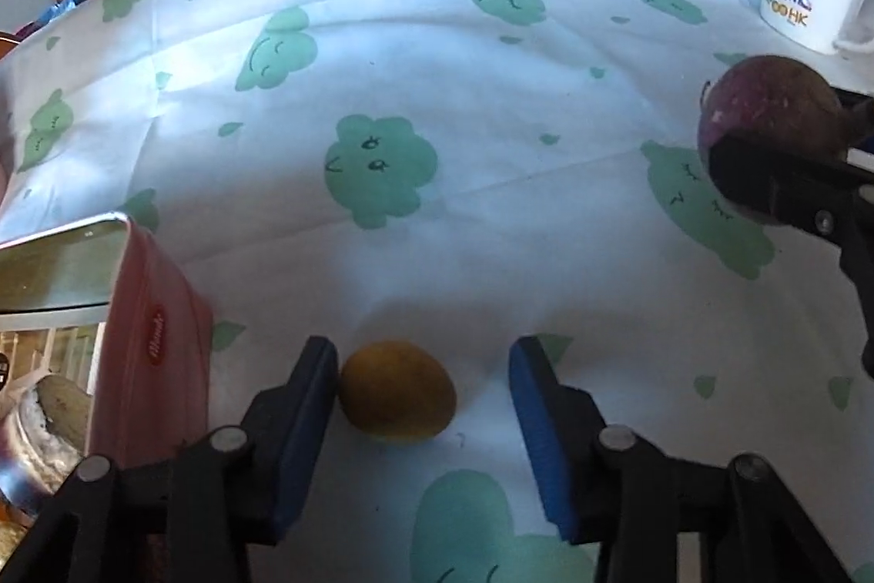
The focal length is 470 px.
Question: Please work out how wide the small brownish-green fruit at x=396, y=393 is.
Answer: 2.7 centimeters

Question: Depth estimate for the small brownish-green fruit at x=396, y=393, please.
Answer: 10.2 centimeters

